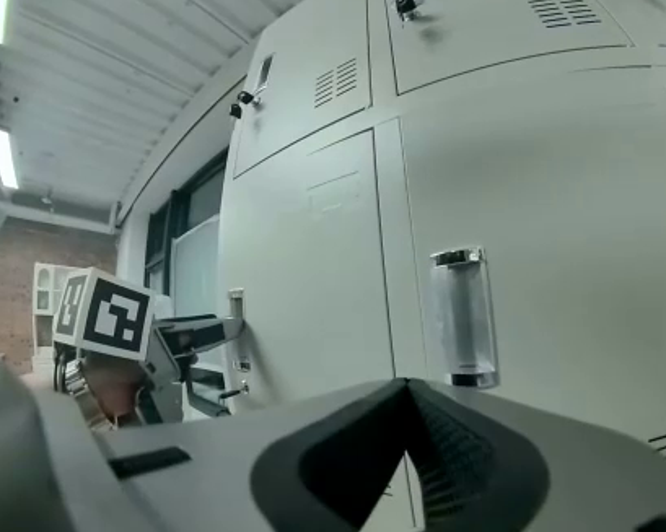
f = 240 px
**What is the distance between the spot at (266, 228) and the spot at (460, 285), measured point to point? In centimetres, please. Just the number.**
24.9

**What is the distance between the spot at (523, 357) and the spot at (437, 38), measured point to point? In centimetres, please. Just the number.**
33.7

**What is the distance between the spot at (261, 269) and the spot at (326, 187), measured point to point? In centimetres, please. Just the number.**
13.4

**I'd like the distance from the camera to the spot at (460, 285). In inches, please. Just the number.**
6.6

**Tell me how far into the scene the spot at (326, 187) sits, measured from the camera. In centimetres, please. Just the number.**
26.6

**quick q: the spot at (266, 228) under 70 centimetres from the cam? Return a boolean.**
True

